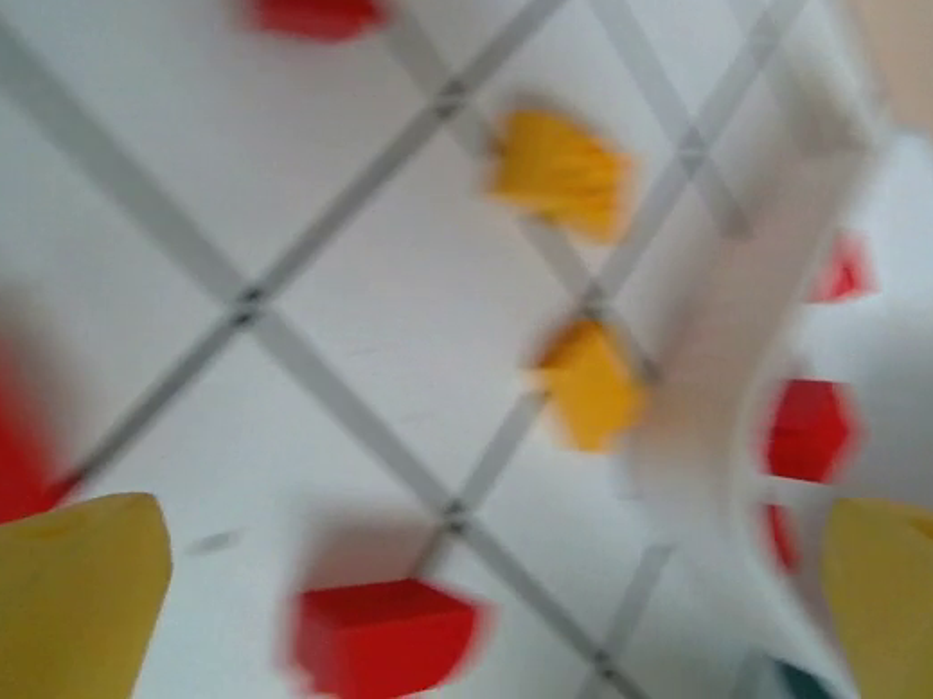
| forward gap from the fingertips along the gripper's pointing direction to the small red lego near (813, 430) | 0.190 metres |
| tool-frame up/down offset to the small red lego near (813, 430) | Down 0.136 metres |
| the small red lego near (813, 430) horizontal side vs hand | Right |
